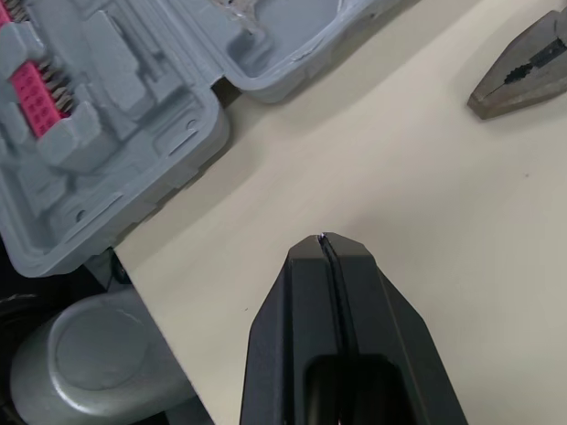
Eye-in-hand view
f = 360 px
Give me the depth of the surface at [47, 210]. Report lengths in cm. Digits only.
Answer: 17.9
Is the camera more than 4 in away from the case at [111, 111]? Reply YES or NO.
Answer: YES
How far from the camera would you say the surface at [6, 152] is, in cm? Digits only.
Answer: 18.6
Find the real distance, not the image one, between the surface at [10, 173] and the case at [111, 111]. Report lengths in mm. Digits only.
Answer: 64
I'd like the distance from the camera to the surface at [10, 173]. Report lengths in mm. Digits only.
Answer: 184
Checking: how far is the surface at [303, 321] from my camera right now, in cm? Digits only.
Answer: 6.2
